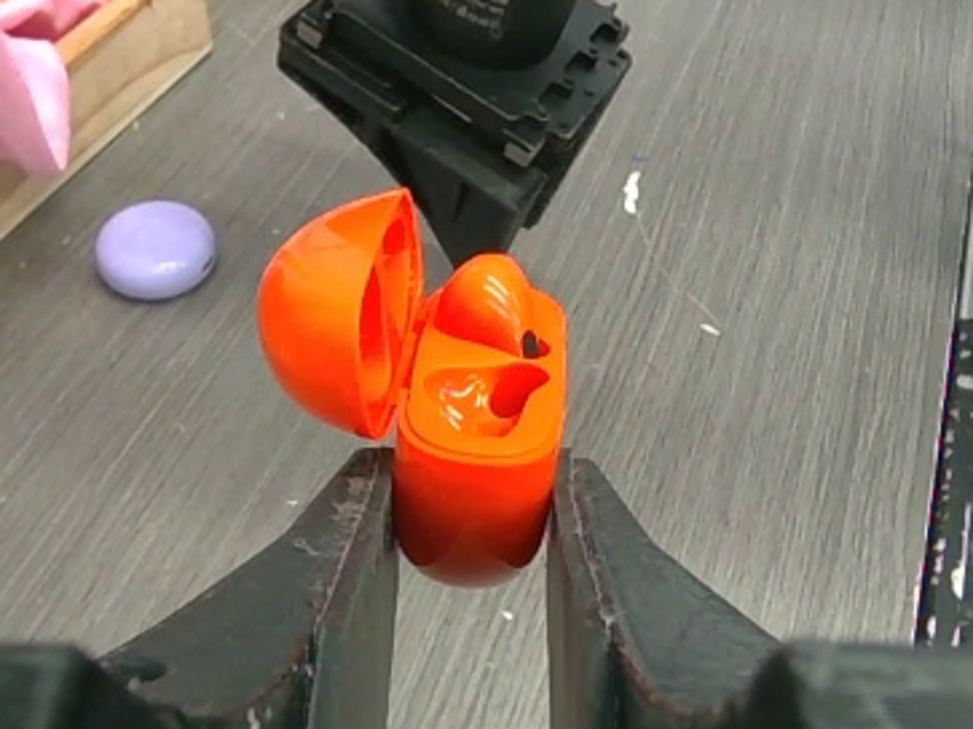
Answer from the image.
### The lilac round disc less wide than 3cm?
no

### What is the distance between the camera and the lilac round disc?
43.0cm

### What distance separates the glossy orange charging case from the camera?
13.7cm

